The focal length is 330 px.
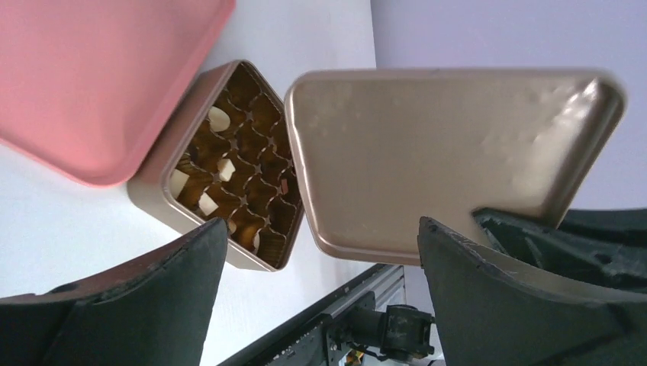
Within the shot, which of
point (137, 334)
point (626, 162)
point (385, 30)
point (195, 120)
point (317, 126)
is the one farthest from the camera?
point (385, 30)

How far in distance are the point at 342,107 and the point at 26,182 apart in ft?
0.772

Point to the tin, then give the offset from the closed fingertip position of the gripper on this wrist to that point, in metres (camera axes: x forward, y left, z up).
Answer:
[229,165], offset (0.204, 0.102, 0.039)

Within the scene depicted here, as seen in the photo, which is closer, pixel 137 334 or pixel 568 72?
pixel 137 334

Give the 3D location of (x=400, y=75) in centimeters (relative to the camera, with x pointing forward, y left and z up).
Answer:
(18.7, -4.3, 6.3)

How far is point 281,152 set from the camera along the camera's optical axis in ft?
1.399

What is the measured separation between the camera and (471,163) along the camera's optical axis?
213 mm

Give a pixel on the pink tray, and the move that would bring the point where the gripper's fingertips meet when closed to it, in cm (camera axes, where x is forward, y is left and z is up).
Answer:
(99, 76), offset (13.2, 19.4, 11.2)

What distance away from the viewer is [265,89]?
38.7 centimetres

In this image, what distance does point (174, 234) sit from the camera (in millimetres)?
333

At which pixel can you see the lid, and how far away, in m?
(434,152), 0.213 m

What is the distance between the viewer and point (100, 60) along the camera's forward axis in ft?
0.928

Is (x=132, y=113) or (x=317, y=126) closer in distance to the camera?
(x=317, y=126)

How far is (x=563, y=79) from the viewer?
16.2cm

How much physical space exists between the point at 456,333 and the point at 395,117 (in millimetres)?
133

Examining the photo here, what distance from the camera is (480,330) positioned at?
0.089 m

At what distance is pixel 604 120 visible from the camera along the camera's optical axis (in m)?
0.169

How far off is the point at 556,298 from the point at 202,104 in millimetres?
316

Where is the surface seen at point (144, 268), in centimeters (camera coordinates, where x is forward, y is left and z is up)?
(8.7, 4.8, -2.3)

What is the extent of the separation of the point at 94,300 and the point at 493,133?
0.203 metres
